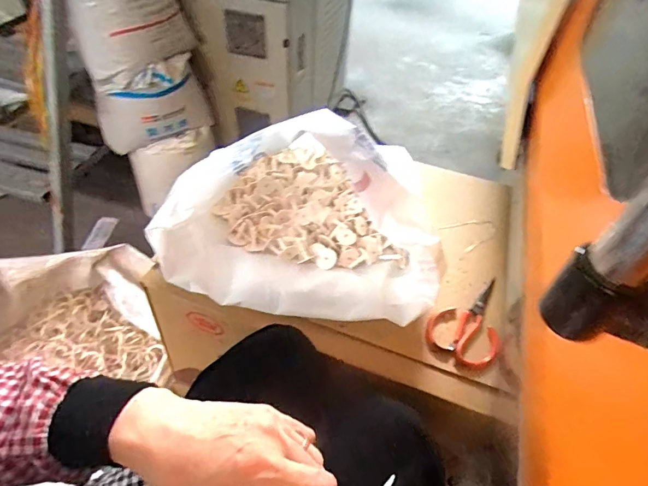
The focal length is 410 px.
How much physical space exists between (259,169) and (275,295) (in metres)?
0.278

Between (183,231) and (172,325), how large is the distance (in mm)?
166

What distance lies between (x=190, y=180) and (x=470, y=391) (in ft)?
1.628

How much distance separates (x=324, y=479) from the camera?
0.237m

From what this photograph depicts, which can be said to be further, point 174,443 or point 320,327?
point 320,327

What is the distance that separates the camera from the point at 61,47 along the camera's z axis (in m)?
0.923

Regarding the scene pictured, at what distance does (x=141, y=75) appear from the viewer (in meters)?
1.060

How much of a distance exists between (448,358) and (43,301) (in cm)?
100.5

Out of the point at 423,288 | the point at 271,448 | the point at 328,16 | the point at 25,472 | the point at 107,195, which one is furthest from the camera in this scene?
the point at 107,195

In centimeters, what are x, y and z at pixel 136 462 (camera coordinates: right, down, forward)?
(-11.4, 13.3, 24.6)

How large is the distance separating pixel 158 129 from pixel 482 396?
3.881 ft

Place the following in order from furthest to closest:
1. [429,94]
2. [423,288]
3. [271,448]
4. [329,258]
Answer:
[429,94]
[329,258]
[423,288]
[271,448]

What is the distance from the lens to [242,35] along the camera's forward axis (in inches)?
44.11

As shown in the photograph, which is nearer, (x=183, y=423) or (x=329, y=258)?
(x=183, y=423)

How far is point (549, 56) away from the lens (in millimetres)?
584

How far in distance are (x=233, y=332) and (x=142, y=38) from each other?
2.438 feet

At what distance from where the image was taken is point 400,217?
0.570m

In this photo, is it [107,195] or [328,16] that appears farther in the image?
[107,195]

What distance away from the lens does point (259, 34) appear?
112.8cm

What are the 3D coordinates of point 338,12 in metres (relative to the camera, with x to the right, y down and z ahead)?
(0.047, -0.754, 1.331)

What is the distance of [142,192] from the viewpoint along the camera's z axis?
1514 millimetres

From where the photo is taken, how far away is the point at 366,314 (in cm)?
63.1

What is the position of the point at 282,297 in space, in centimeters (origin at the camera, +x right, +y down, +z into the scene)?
(-6.6, 8.7, 64.2)
